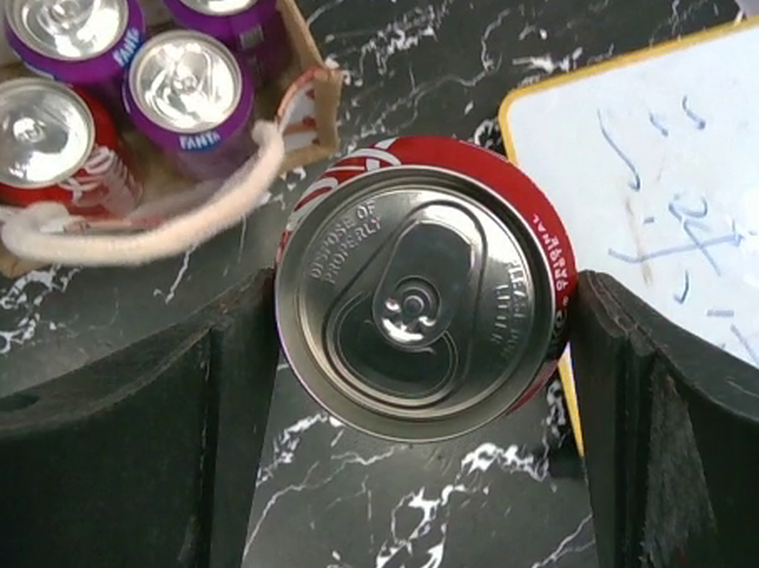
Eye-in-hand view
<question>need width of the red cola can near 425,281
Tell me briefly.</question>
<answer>About 5.8 centimetres.</answer>
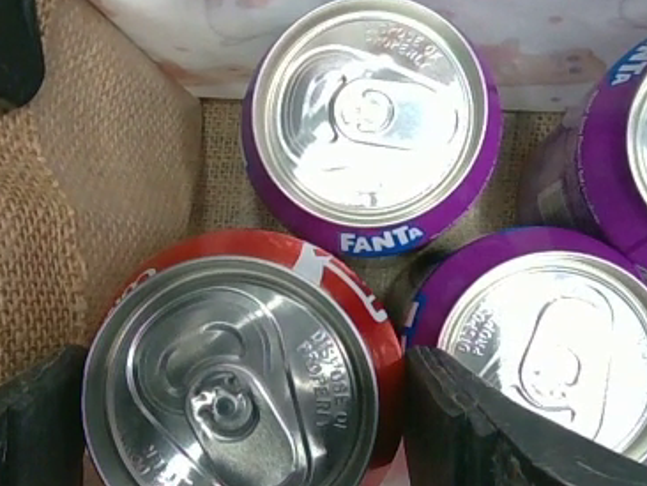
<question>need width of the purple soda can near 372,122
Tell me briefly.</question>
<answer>About 5.8 centimetres.</answer>
